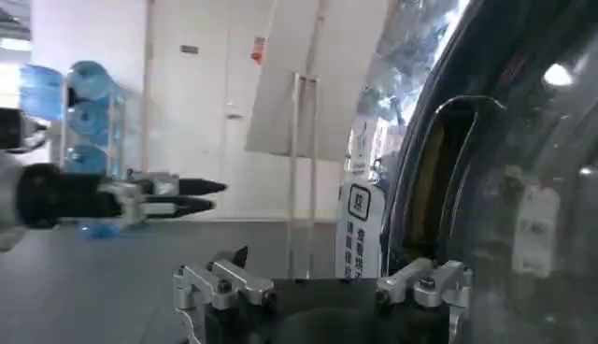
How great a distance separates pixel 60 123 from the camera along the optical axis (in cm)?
124.7

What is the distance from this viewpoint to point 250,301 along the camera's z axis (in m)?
0.127

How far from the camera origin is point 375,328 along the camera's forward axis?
0.391 ft

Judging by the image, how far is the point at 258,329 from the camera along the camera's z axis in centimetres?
12.0

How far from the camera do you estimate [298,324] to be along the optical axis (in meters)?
0.120
